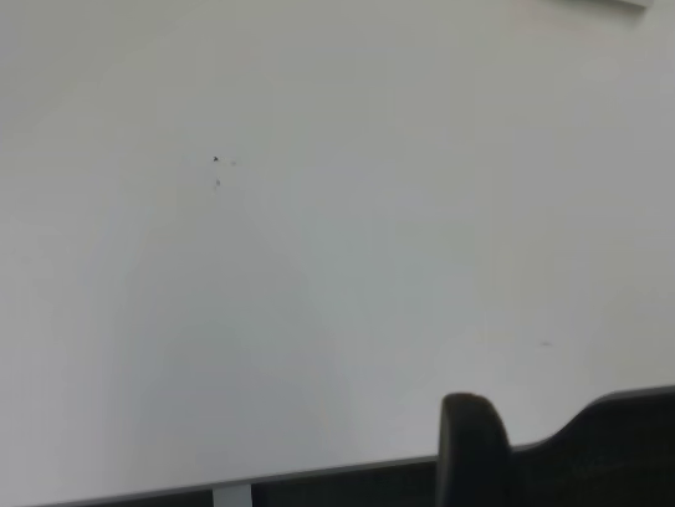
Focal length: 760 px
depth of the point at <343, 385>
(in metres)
about 0.497 m
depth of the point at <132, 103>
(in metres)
about 0.608 m
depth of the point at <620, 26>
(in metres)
about 0.626 m
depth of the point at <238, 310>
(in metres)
about 0.524 m
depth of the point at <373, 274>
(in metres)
about 0.533 m
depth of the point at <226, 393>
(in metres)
about 0.497 m
